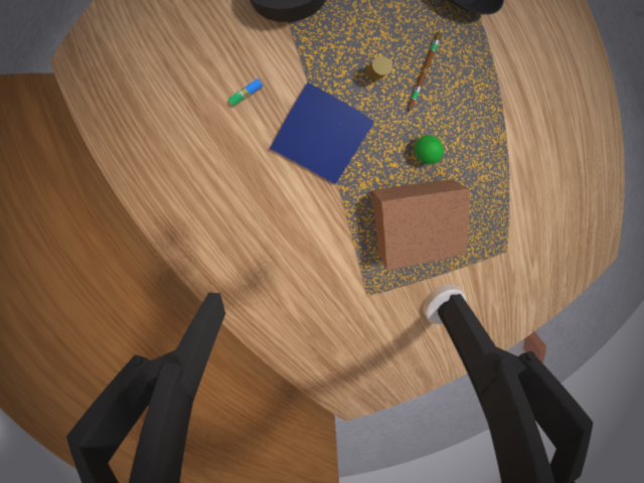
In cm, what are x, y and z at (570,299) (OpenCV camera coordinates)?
(77.4, 18.1, 51.7)

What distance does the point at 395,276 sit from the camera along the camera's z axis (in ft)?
1.439

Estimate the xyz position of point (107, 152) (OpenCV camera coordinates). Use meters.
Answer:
(-0.380, -0.157, 0.321)

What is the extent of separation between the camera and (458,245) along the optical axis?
34.7 cm

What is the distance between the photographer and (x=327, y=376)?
567 mm

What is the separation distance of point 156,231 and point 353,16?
0.469 m

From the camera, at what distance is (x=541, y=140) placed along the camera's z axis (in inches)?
12.92

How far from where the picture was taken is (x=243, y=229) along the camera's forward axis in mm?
395

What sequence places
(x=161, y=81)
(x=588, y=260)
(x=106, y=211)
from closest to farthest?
(x=161, y=81)
(x=106, y=211)
(x=588, y=260)

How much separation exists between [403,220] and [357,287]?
168 mm

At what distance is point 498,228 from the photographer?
404 millimetres

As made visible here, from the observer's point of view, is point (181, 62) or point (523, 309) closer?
point (181, 62)

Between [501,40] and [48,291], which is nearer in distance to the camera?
[48,291]

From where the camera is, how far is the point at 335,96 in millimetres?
310

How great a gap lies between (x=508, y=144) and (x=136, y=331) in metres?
0.700

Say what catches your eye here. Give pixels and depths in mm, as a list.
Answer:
- battery [246, 92]: 293 mm
- cylinder [378, 67]: 258 mm
- pencil [425, 69]: 284 mm
- tile [321, 133]: 327 mm
- box [421, 222]: 330 mm
- ball [429, 149]: 305 mm

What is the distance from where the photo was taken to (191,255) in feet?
1.353

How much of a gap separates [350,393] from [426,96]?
2.289 ft
